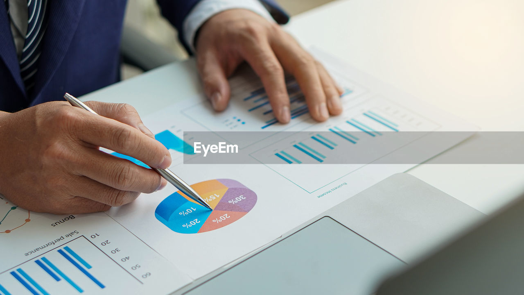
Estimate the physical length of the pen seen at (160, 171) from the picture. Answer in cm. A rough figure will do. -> Around 13 cm long.
